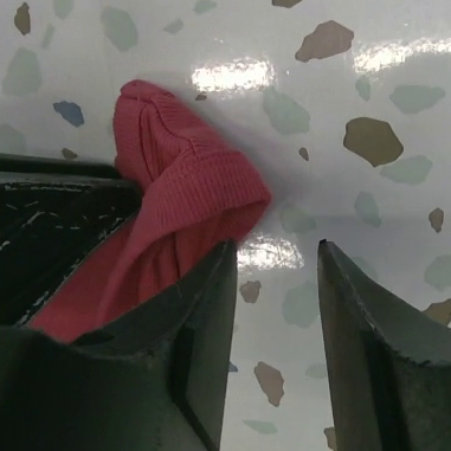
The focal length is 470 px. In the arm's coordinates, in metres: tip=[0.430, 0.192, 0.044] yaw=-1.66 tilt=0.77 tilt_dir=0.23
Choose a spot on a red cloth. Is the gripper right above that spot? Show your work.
Red cloth: pixel (206, 195)
Spot straight below the gripper: (301, 230)
Gap right in the image ≈ -0.021 m
Gap up in the image ≈ 0.018 m
Image right, in the arm's axes = (cos(yaw), sin(yaw)) = (cos(-1.66), sin(-1.66)) = (-0.089, -0.996)
Image up, in the arm's axes = (-sin(yaw), cos(yaw)) = (0.996, -0.089)
Move = gap right × image right + gap up × image up = -0.021 × (-0.089, -0.996) + 0.018 × (0.996, -0.089) = (0.020, 0.019) m
New position = tip + move = (0.430, 0.192) + (0.020, 0.019) = (0.450, 0.211) m
Length of the move = √(0.020² + 0.019²) = 0.028 m
Lined up (within 0.02 m)? 0.028 ≥ 0.02, so no
